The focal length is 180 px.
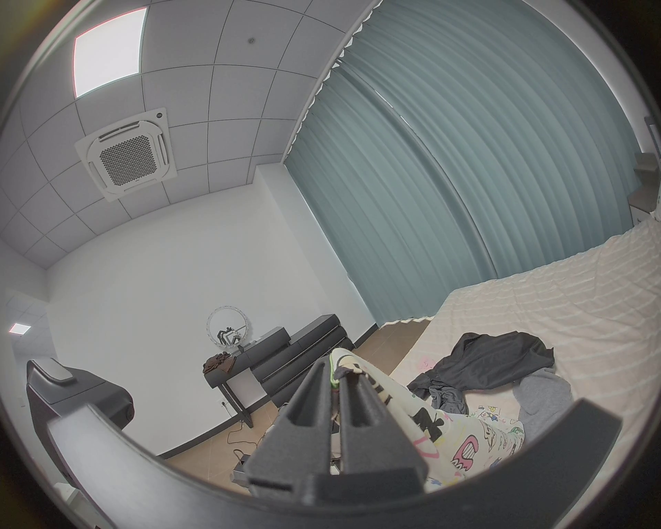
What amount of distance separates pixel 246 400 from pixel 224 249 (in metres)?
1.925

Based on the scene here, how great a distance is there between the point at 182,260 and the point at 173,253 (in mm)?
165

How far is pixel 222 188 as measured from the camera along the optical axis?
2.362 meters

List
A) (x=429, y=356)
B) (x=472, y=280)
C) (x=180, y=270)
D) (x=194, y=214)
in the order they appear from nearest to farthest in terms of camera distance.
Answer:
(x=429, y=356), (x=472, y=280), (x=180, y=270), (x=194, y=214)

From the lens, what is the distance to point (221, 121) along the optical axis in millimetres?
1366

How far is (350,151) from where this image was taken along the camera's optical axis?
66.41 inches

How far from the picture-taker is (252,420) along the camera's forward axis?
4.950ft

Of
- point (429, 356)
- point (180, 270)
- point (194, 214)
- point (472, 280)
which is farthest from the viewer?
point (194, 214)

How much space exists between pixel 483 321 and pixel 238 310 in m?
2.315

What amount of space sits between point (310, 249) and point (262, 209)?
3.480 ft

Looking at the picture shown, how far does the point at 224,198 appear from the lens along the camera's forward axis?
7.752ft

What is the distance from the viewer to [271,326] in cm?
213.6

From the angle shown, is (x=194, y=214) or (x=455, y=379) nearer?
(x=455, y=379)

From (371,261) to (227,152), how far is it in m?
2.268

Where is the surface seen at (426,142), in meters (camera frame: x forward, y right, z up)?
(1.128, 0.766, 0.961)

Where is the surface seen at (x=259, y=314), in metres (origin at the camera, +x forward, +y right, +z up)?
(2.116, -0.884, -0.630)

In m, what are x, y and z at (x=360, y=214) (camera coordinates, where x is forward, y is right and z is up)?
(1.953, 0.353, 0.570)

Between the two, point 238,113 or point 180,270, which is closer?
point 238,113

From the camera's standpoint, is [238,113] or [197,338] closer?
[238,113]

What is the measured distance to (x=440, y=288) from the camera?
1569 millimetres

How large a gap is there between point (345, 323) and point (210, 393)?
6.181ft

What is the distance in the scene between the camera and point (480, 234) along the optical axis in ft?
3.650

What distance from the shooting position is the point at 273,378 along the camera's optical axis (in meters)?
1.647
